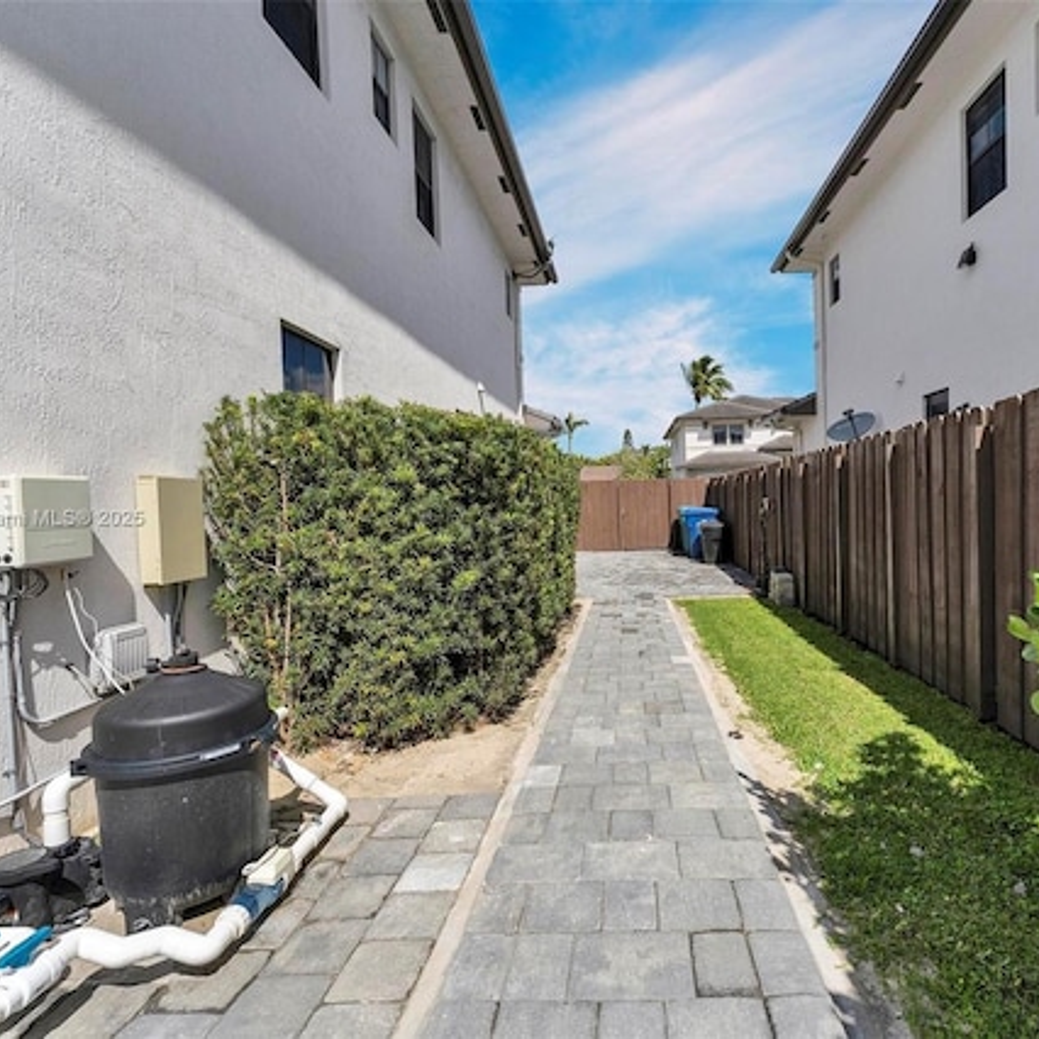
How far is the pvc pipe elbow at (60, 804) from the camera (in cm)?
279.5
